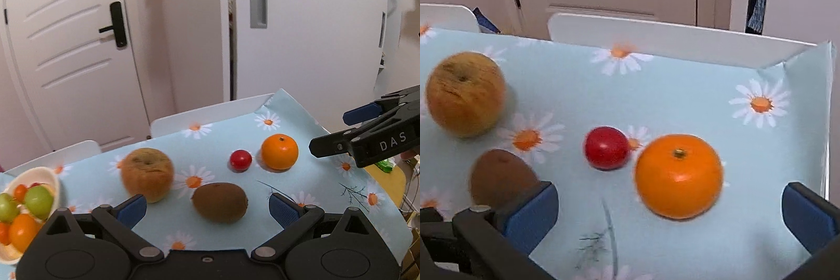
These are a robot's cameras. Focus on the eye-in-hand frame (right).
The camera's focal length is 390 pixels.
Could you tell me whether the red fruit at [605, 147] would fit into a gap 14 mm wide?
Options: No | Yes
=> No
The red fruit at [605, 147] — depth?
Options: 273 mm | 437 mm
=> 273 mm
